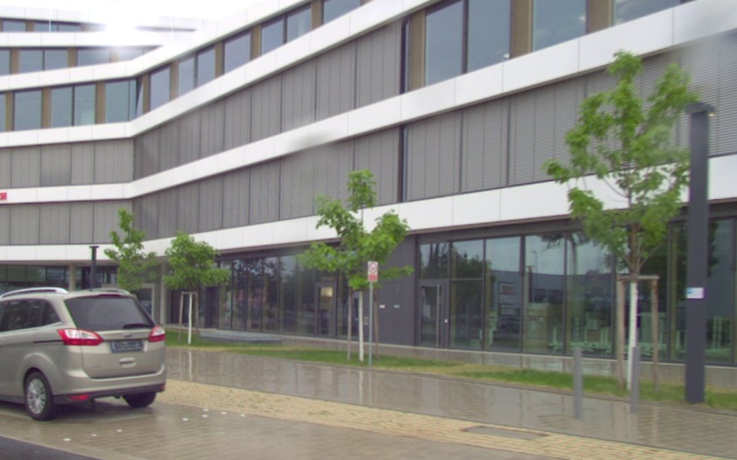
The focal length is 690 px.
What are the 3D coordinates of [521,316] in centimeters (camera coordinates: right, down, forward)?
(512, 292, 2468)

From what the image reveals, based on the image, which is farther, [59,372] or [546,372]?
[546,372]

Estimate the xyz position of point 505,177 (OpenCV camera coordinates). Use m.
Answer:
(4.53, -1.69, 24.90)

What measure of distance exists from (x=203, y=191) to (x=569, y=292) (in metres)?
23.3

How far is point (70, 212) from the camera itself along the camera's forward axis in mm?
48172

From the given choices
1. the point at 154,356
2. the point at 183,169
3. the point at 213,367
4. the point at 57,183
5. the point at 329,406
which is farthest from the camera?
the point at 57,183

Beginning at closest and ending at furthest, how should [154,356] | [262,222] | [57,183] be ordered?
[154,356] → [262,222] → [57,183]

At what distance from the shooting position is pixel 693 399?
449 inches

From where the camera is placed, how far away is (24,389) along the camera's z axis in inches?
323

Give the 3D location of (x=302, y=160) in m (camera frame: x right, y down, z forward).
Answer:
(-3.20, -3.23, 33.27)

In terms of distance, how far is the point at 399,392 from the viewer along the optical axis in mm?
11517

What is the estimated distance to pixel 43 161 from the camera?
161 feet

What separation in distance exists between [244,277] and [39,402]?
30.5 metres

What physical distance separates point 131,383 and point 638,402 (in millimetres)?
7772

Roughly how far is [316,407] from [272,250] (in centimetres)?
2722

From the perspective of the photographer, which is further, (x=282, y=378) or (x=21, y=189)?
(x=21, y=189)

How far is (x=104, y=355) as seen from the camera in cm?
807

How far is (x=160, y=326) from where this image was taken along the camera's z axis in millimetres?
9072

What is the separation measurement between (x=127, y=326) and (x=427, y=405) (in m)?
4.39

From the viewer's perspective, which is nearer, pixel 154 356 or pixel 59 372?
pixel 59 372

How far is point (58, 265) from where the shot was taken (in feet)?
171

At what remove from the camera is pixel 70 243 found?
47.9 m

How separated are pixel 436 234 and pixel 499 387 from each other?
50.8 feet
